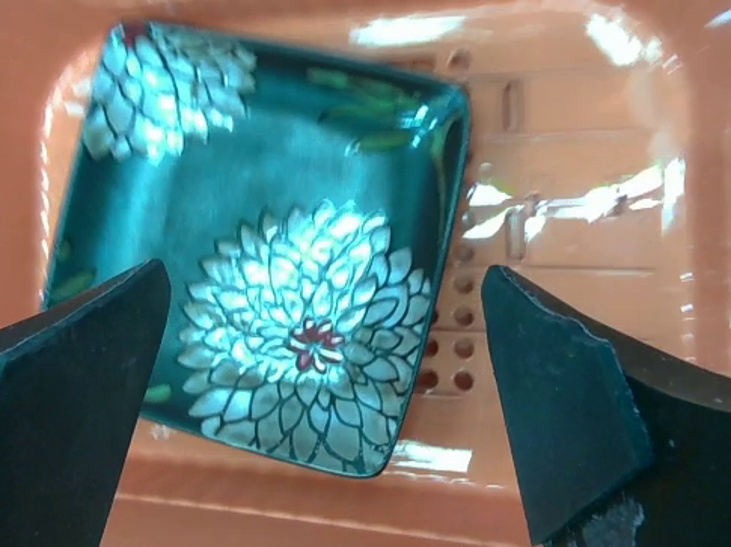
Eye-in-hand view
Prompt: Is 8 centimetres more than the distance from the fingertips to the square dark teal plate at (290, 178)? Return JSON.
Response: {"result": false}

